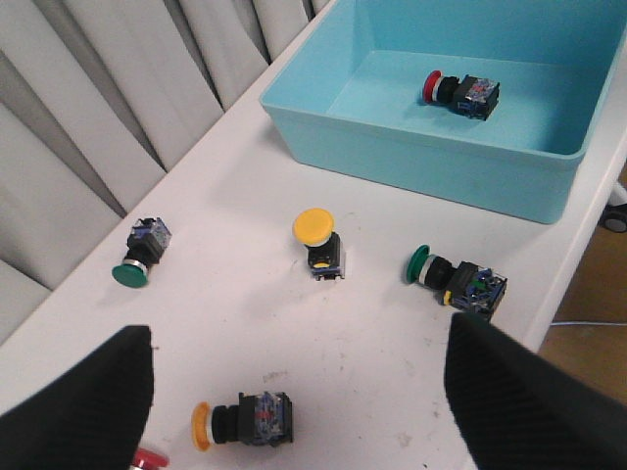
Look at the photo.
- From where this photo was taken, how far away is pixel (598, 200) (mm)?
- 441 mm
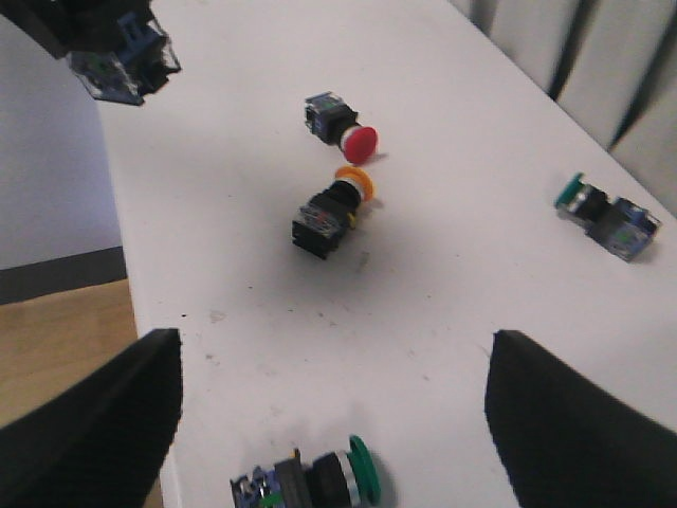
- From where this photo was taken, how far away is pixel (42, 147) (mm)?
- 926 mm
